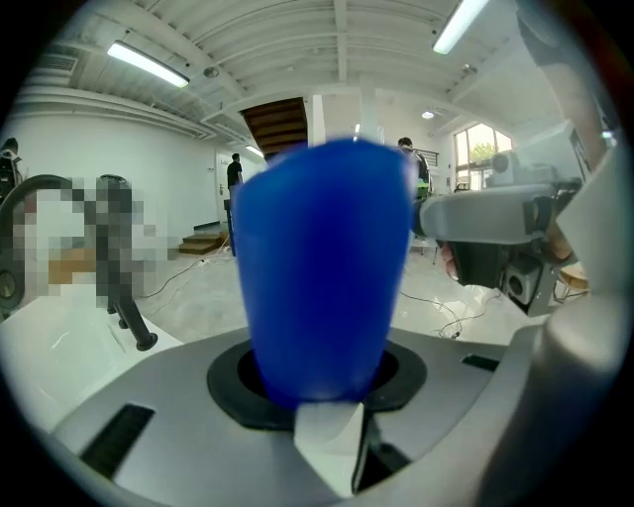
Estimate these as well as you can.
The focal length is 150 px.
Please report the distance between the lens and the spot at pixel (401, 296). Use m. It's 1.198m away.
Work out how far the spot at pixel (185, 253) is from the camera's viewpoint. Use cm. I'd say 217.5cm.
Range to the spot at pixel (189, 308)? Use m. That's 1.014m.
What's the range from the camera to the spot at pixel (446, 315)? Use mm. The camera is 922mm from the spot at pixel (446, 315).
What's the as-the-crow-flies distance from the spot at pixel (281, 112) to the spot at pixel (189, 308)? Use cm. The distance is about 339.9cm.
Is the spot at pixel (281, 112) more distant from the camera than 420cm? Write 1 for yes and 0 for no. 0
